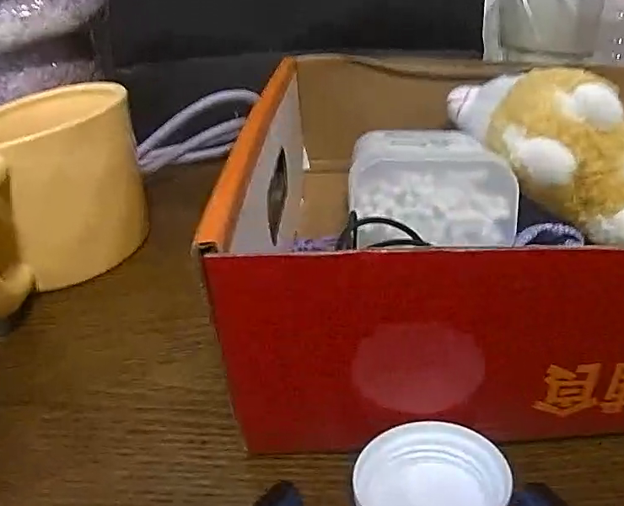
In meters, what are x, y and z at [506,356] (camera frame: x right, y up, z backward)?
(0.050, -0.026, -0.155)

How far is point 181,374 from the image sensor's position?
22.0cm

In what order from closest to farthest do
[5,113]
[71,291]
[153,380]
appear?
[153,380], [71,291], [5,113]

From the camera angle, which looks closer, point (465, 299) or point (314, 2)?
point (465, 299)

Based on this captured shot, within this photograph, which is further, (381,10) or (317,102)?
(381,10)

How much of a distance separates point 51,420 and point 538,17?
45.0cm

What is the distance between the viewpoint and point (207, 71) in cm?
41.5

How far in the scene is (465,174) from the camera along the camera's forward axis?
0.238 metres

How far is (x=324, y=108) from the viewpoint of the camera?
35.1cm

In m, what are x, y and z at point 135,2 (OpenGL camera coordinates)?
(-0.124, 0.173, -0.397)

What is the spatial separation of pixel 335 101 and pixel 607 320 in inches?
9.21

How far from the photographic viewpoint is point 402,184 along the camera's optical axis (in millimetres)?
235

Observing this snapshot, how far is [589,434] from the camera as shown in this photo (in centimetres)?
17.2

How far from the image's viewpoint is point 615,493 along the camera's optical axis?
0.154m

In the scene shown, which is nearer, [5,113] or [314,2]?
[5,113]

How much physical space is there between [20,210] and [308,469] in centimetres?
17.1

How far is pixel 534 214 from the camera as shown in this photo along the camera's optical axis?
0.246 m

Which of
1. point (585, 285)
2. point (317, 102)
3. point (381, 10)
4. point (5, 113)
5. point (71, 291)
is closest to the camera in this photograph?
point (585, 285)

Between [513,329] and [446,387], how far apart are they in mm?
25

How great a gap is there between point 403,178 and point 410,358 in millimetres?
98

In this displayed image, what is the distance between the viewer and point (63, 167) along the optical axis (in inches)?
10.19

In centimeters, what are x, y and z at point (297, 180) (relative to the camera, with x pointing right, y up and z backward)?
(-0.8, 3.7, -32.4)

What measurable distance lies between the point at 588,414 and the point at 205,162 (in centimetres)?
30.1
